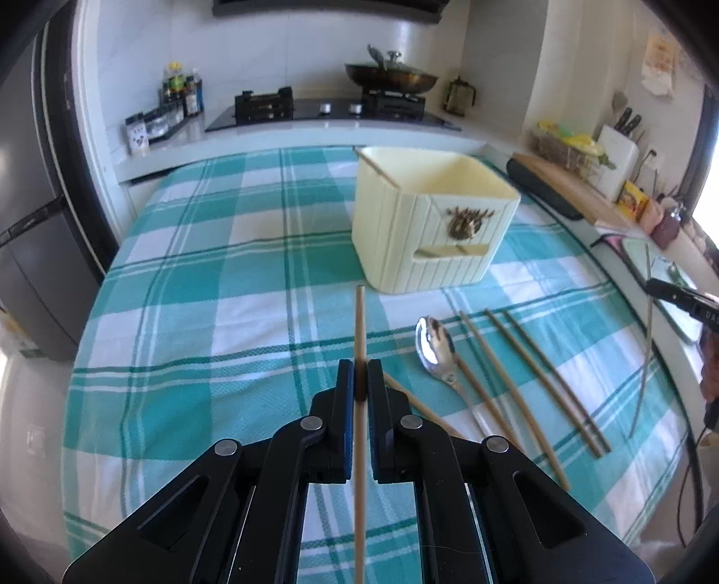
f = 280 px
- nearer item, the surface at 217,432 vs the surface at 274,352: The surface at 217,432.
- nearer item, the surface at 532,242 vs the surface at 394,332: The surface at 394,332.
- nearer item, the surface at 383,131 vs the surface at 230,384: The surface at 230,384.
